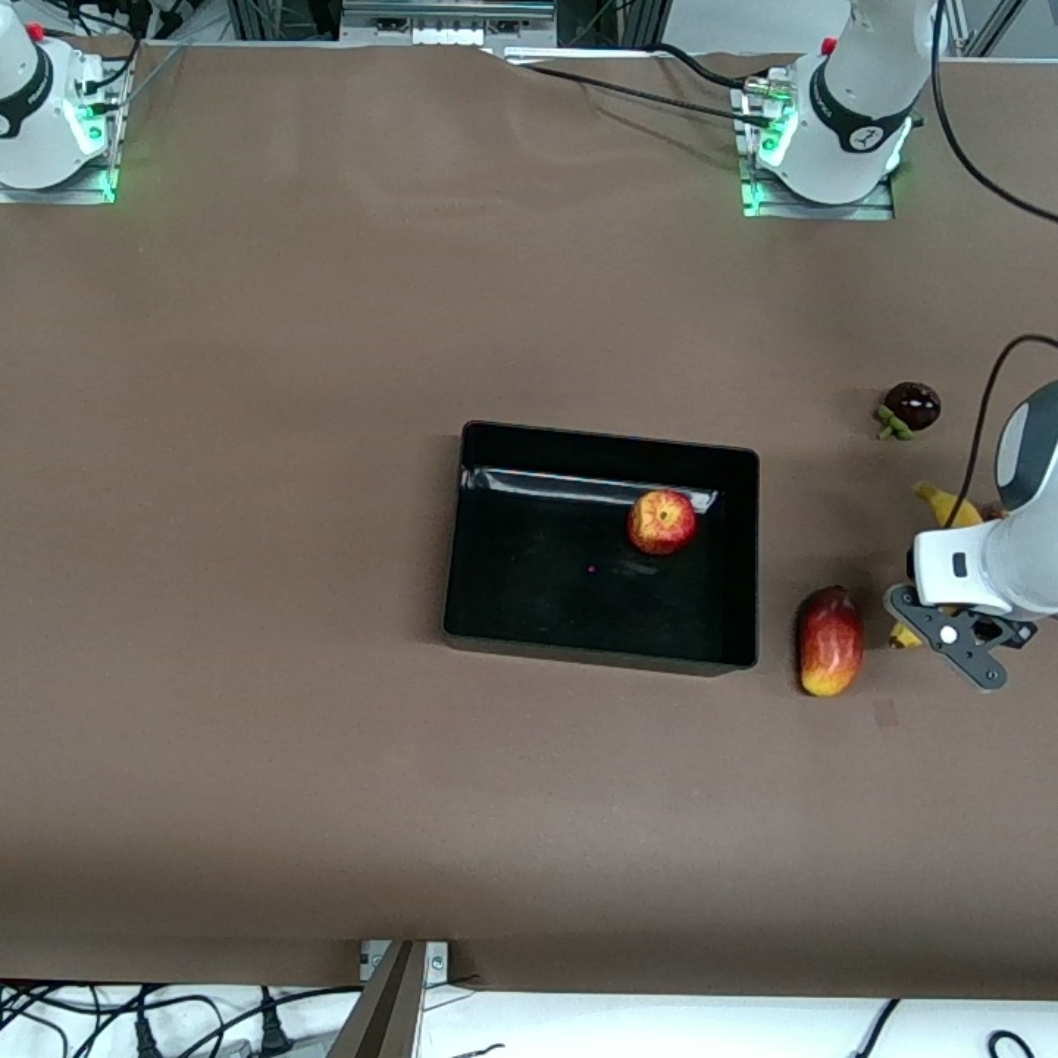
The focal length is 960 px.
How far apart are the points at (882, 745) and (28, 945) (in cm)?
91.5
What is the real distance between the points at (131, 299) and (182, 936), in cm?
75.5
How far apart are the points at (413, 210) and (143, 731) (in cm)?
72.4
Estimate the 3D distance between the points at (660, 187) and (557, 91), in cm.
19.1
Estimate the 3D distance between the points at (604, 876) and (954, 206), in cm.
96.9
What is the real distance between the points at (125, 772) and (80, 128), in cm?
82.6
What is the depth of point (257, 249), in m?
1.238
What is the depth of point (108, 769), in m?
1.025
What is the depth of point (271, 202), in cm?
125.5
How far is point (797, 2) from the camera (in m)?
2.261
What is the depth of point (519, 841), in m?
1.003
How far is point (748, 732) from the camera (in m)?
1.036
